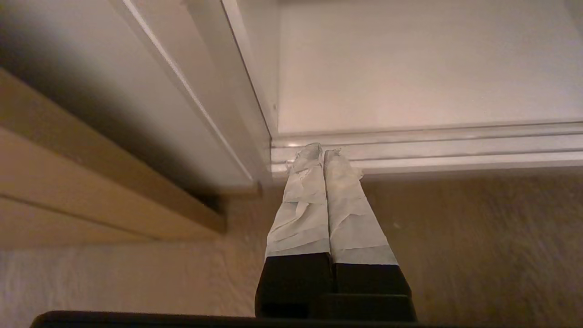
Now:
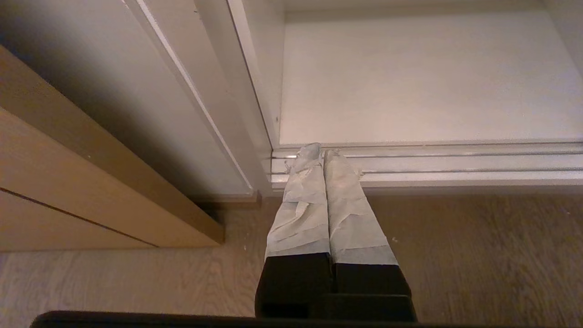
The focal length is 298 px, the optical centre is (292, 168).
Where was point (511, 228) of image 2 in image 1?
[513, 211]
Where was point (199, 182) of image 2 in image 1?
[198, 175]
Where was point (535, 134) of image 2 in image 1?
[539, 114]
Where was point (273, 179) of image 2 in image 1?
[273, 169]
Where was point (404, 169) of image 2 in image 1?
[405, 155]
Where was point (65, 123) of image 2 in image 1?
[53, 128]
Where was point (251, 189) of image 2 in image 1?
[251, 180]
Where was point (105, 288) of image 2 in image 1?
[111, 281]
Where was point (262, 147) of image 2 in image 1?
[260, 137]
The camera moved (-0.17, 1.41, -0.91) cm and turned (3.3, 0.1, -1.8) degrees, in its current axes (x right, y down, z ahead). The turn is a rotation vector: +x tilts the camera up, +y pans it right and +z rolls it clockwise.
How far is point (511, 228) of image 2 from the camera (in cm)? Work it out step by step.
Match in image 1: (513, 211)
Lens distortion: small
Without the rotation = (513, 211) rotated by (-3.3, -0.1, 1.8) degrees = (513, 236)
Shift in y = 236 - 228 = 8 px, too small to triangulate
Depth ~ 68.7 cm
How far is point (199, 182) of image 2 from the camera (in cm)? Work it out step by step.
Match in image 1: (198, 175)
Lens distortion: small
Without the rotation = (198, 175) rotated by (-3.3, -0.1, 1.8) degrees = (197, 189)
Shift in y = 189 - 182 = 7 px, too small to triangulate
Depth ~ 63.4 cm
